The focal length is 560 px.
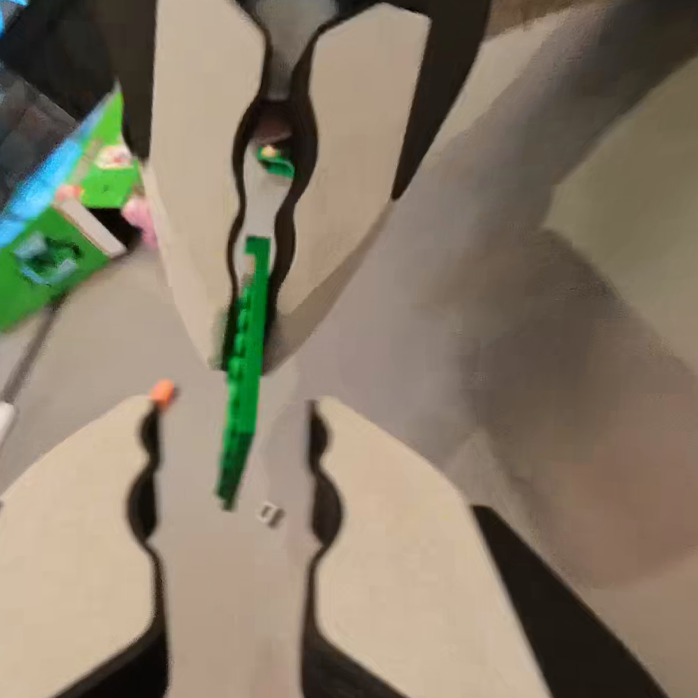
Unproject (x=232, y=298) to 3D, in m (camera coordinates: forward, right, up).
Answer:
(0.146, -0.032, 0.012)

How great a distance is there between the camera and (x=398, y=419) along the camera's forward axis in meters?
0.205

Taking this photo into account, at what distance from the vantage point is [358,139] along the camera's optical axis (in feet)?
0.497

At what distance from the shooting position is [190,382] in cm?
30.5

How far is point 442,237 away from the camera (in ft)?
0.844

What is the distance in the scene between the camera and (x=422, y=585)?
0.078 m

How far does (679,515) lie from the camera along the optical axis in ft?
0.466

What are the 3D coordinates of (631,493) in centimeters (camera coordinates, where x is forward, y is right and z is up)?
(15.0, 6.6, -3.7)

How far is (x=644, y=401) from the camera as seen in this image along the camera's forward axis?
0.165m

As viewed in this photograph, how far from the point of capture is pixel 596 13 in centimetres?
29.6

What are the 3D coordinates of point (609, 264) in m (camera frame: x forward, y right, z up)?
(0.201, 0.076, 0.023)

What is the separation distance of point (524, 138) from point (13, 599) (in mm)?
260

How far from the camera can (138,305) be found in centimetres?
42.4
